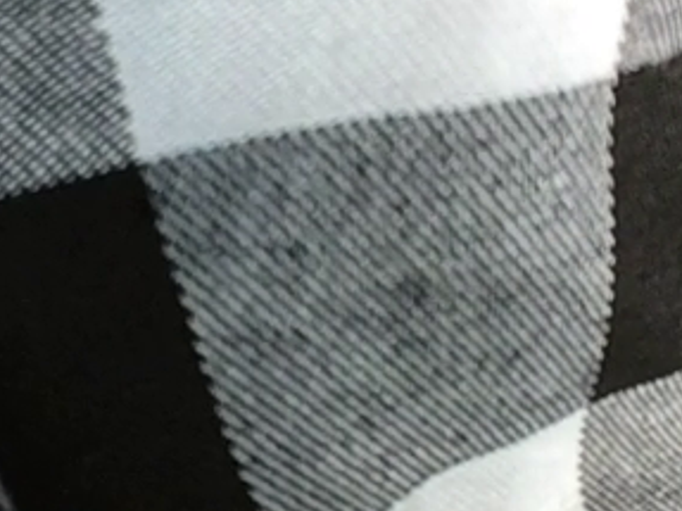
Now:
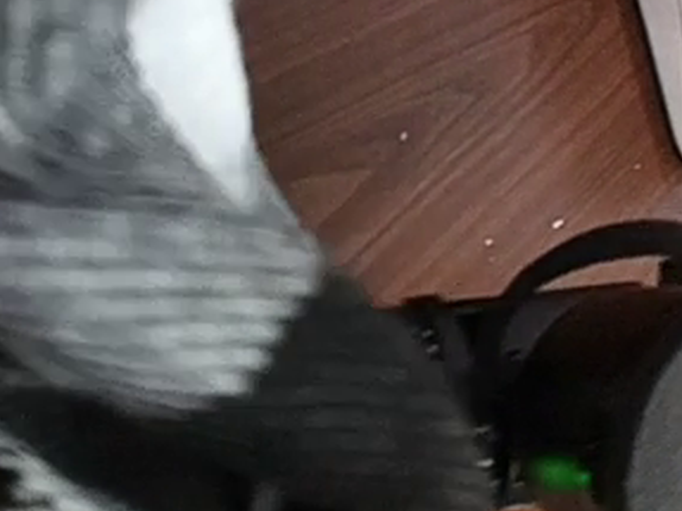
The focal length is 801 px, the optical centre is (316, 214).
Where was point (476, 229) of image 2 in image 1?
out of view
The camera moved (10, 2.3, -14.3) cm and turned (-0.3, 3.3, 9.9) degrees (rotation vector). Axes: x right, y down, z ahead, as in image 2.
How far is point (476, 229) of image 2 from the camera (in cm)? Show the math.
In image 1: out of view, so can't triangulate
Depth by eye ≈ 39.1 cm
